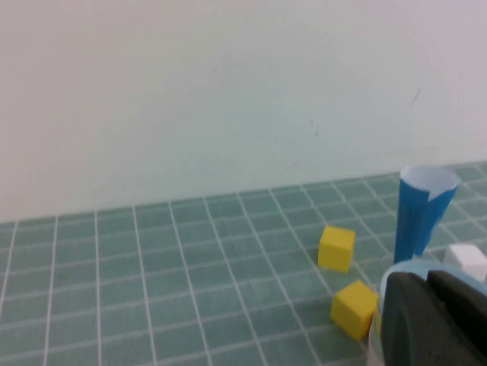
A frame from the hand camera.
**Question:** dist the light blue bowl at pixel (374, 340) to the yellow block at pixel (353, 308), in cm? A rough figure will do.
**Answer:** 10 centimetres

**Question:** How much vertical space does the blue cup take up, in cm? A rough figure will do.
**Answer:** 12 centimetres

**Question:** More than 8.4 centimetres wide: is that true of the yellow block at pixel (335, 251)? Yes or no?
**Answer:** no

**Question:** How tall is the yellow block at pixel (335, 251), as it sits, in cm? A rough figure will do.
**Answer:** 4 centimetres

